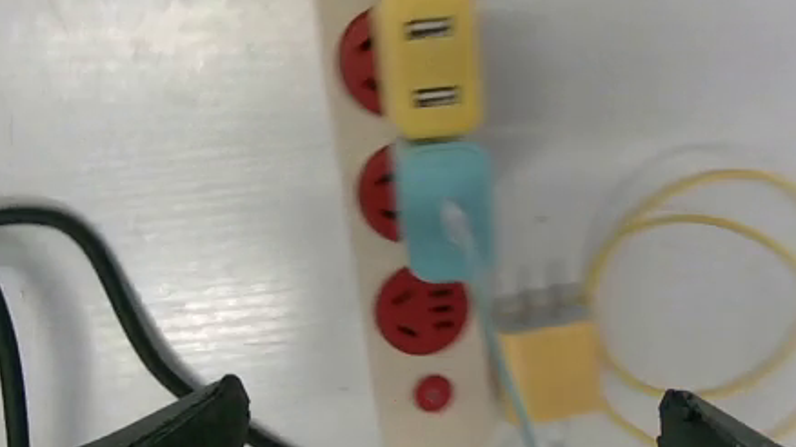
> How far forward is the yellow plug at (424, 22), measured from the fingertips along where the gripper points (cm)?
around 11 cm
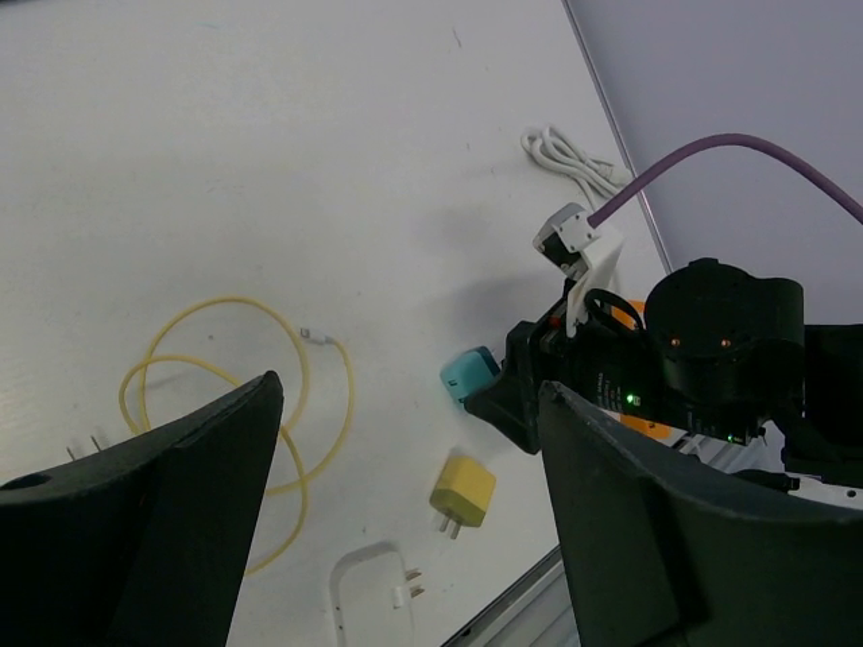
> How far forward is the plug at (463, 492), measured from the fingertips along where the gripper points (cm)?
around 8 cm
